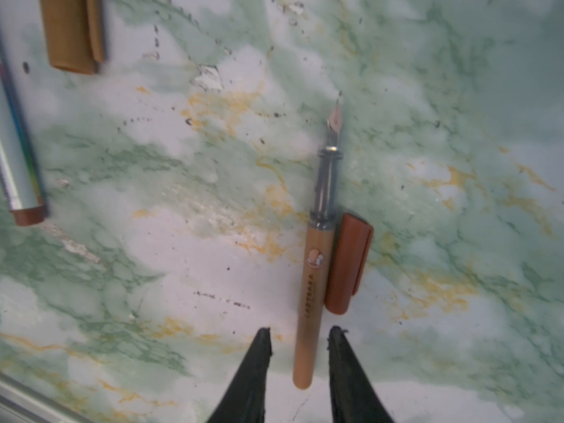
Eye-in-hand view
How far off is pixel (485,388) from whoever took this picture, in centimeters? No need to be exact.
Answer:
11 cm
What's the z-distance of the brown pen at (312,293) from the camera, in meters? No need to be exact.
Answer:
0.10 m
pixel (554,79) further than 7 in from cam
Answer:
no
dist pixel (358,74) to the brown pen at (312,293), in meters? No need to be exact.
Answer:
0.09 m
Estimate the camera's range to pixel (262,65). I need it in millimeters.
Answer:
91 mm
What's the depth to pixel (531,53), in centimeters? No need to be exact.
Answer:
8 cm
